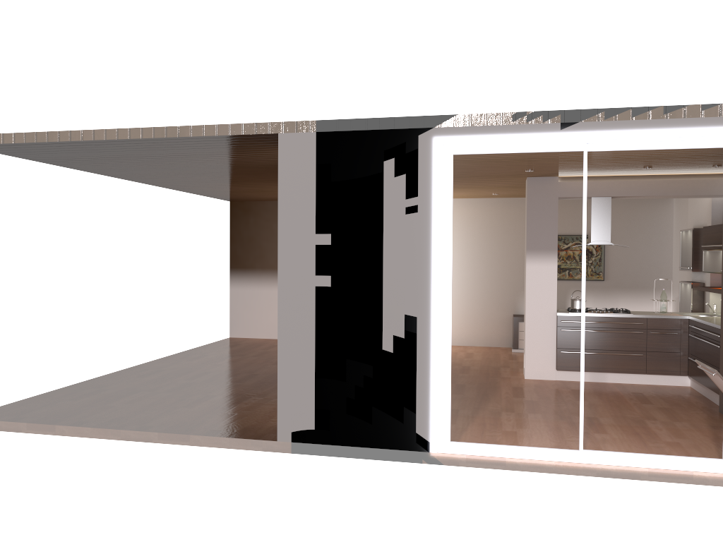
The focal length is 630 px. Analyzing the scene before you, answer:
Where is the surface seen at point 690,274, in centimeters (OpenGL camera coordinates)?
(483, -5, -919)

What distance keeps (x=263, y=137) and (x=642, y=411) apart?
4842mm

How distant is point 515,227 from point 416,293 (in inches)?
256

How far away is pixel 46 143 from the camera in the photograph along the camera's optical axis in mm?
6027

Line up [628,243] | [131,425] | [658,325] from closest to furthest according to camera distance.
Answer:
[131,425]
[658,325]
[628,243]

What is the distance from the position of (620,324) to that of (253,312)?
696 centimetres

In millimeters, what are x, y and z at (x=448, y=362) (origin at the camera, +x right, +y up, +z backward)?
(725, -760, -5207)

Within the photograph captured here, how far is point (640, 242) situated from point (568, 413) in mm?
5369

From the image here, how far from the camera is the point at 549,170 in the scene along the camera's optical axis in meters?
7.67

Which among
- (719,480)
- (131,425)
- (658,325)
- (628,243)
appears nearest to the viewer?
(719,480)

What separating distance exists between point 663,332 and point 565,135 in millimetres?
4140

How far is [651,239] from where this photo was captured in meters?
10.8

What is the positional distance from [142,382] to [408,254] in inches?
179

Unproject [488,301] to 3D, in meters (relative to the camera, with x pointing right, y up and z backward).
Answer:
(2.31, -0.56, -11.37)

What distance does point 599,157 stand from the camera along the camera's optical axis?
6623 millimetres

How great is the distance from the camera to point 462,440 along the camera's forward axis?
559 centimetres

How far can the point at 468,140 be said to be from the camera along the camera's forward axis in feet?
16.8

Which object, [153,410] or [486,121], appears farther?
[153,410]

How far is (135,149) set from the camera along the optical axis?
632cm

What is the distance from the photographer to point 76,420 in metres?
6.15

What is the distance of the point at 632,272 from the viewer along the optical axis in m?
10.8

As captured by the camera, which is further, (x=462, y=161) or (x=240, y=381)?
(x=240, y=381)

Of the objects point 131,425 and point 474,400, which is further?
point 474,400
